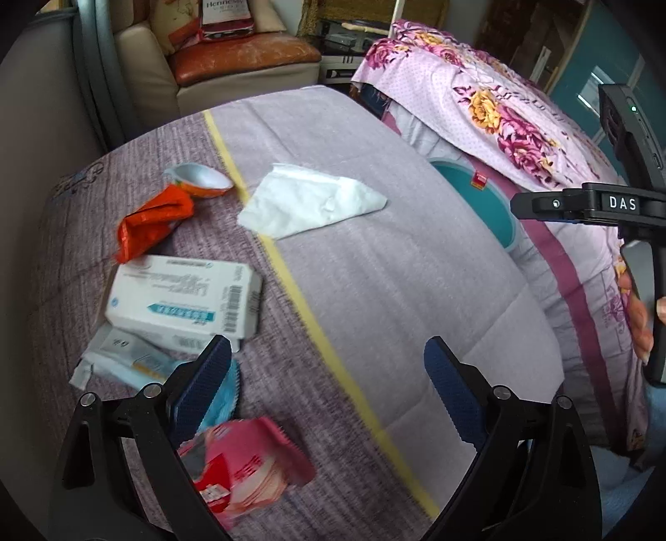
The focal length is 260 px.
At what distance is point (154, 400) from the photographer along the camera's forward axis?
60 mm

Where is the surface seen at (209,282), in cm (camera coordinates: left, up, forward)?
(9.0, -0.9, 18.3)

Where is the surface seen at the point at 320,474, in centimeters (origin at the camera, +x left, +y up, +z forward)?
(0.4, -15.0, 14.5)

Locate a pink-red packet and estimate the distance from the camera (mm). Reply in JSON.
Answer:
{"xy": [246, 462], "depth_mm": 111}

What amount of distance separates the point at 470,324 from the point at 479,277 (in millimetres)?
57

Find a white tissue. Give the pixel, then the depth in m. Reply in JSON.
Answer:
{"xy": [308, 199], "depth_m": 0.246}

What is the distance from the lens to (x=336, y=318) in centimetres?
20.5

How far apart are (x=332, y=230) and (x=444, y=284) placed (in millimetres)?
122

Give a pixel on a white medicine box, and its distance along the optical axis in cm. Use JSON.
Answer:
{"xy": [182, 300], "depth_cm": 17.3}

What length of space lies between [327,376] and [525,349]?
0.222 m

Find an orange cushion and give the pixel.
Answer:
(241, 54)

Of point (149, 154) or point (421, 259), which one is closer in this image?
point (421, 259)

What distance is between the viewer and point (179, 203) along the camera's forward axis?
0.686 feet

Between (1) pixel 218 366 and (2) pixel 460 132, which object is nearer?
(1) pixel 218 366

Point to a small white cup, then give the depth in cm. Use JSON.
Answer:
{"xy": [200, 178], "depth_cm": 23.5}

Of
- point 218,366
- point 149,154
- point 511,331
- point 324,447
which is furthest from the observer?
point 149,154

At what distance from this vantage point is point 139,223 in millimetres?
177

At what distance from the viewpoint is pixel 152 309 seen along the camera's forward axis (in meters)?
0.165

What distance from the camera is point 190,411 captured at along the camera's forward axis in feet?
0.223

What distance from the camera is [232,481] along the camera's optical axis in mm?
101

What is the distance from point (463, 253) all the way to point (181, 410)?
0.282 meters

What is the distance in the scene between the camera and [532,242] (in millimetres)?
440

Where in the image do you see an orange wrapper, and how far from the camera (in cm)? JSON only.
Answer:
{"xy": [152, 222], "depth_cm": 18.6}
